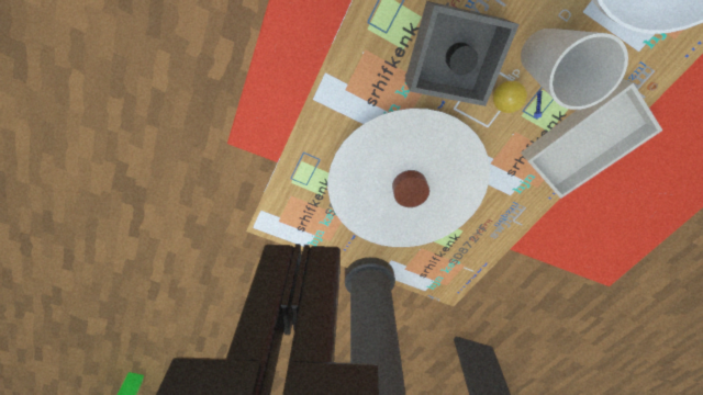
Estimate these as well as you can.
Question: Please report the distance between the lens and the cap at 461,58. Reply in plain English.
Answer: It's roughly 0.431m from the lens.

Question: Find the distance between the cup at 578,68 and the camera. Reply in plain English.
Answer: 0.425m.

Question: Which is nearer to us in this shot, the cylinder at 410,189 or the ball at 510,97? Reply in plain English.
Answer: The ball, it seems.

Question: how far away is the tray at 444,38 from the camera in this shot
Reply in plain English.
Answer: Roughly 0.442m from the viewpoint.

Question: Report the depth value at the plate at 395,154. Reply in plain English.
Answer: About 0.525m from the camera.

